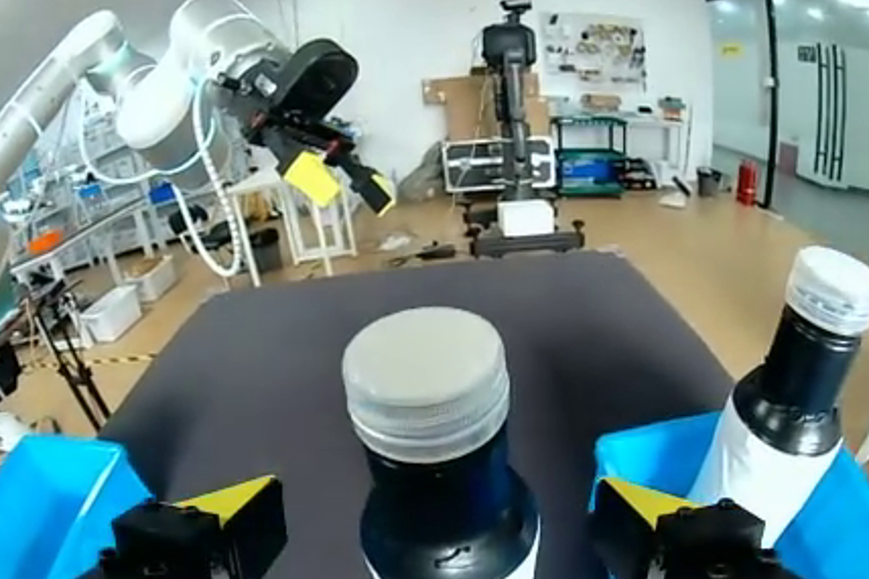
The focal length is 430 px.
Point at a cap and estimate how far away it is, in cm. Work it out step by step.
Location: (425, 372)
Edge pixels: (348, 395), (507, 374)
Apparent size = sqrt((507 - 348)^2 + (395 - 374)^2) = 160 px
Actual size ≈ 3.6 cm
Depth = focal length * actual size / apparent size = 430 * 3.6 / 160 = 9.7 cm
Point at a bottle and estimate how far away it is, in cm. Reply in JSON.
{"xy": [451, 521], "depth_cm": 10.8}
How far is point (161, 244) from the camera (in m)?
3.73
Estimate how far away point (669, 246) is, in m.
2.62
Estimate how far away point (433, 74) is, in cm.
355.9
